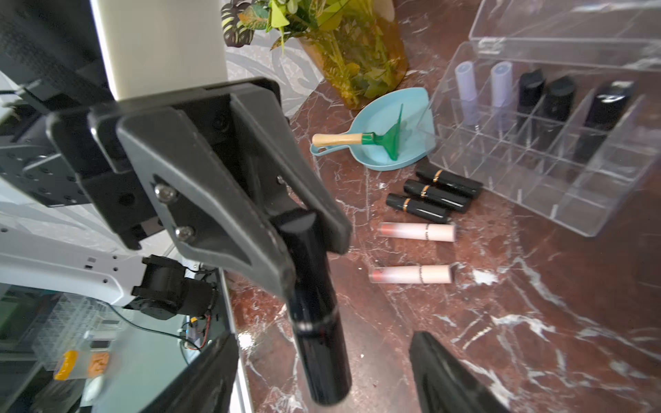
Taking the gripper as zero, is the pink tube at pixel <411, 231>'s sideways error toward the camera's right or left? right
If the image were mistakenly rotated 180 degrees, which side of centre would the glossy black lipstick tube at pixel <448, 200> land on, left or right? left
